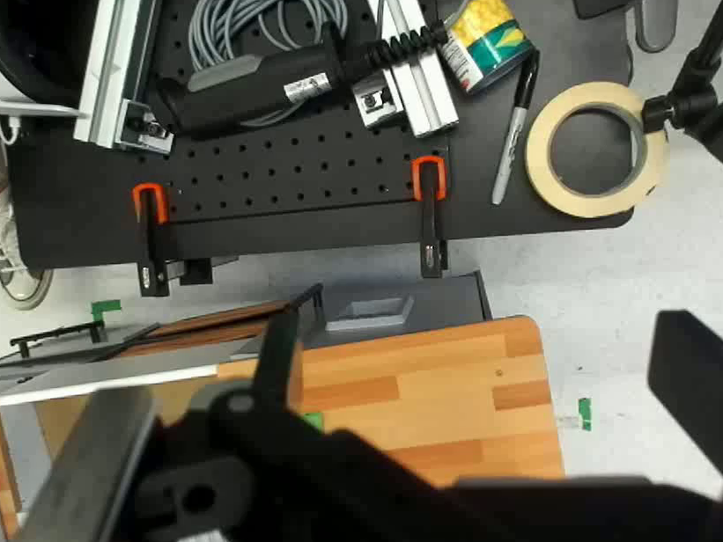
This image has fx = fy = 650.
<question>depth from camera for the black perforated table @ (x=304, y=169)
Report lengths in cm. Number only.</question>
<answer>58.6</answer>
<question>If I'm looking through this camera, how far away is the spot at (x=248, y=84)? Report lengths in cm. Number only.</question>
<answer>54.8</answer>
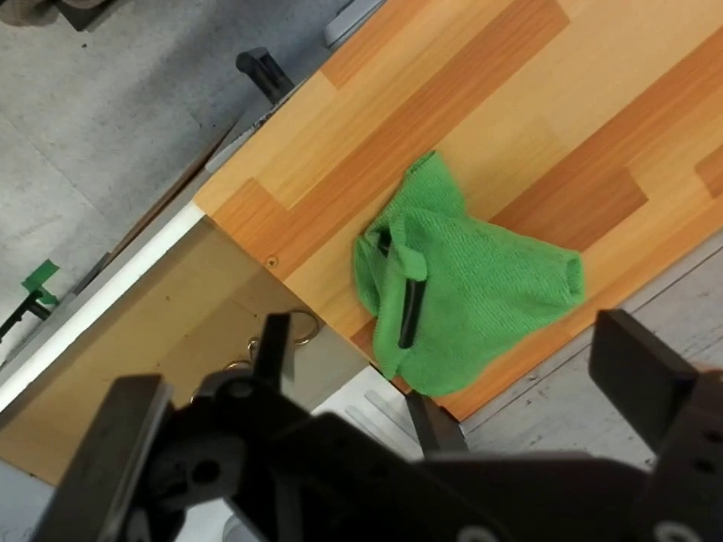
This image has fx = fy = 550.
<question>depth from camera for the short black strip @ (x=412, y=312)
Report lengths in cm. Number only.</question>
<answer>32.3</answer>
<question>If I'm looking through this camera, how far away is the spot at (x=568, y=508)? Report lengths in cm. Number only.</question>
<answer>8.4</answer>
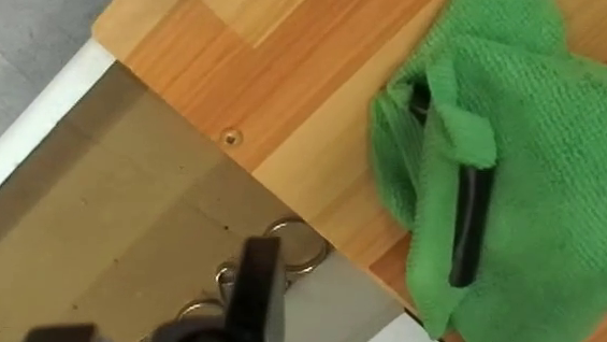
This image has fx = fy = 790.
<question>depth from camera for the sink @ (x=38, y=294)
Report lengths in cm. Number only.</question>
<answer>43.5</answer>
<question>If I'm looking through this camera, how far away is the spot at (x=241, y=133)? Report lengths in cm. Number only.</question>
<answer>28.7</answer>
